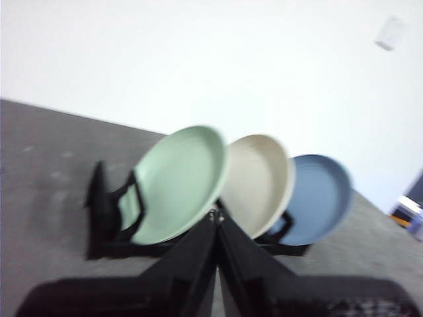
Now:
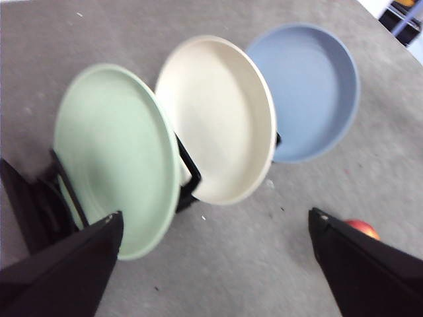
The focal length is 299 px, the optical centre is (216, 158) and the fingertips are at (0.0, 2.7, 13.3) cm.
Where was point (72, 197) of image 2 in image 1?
[138, 196]
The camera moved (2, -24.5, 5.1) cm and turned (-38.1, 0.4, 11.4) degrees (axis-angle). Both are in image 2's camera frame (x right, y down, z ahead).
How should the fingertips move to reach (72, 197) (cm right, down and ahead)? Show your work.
In image 1: (138, 196)
Lens distortion: small
Corrected for the turn = (138, 196) rotated by (38.1, -0.4, -11.4) degrees = (113, 0)
Parallax in y = 0 - 197 = -197 px
Pixels from centre = 0 - 158 = -158 px
Depth = (focal length * move down - pixels from centre * move ahead) / parallax = (299 * (-24.5) - (-158) * 5.1) / (-197) = (-7325.5 - (-805.8)) / (-197) = -6519.7 / (-197) = 33.1 cm
Right of the camera: about -15.8 cm
Down from the camera: about 4.2 cm
Offset = (right, down, depth) - fingertips = (-15.8, 4.2, 33.1) - (0.0, 2.7, 13.3) = (-15.8, 1.5, 19.8) cm
Between the fingers? no
